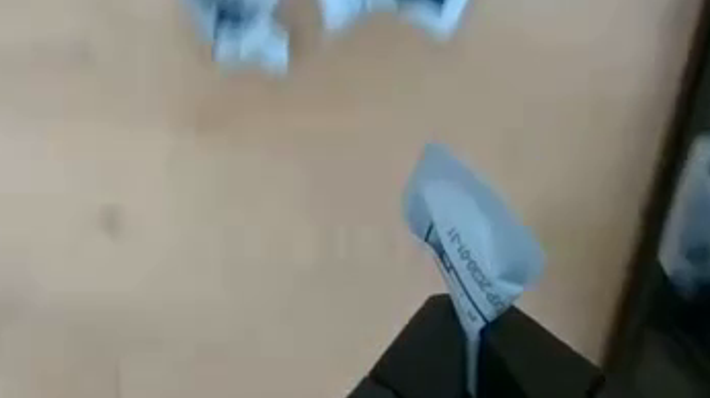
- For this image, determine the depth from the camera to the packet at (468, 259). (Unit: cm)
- 9.8 centimeters.
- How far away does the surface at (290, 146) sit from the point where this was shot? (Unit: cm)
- 22.5 centimeters.
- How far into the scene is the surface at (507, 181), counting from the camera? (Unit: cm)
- 23.2 centimeters.
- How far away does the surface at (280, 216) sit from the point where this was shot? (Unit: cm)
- 23.5 centimeters.
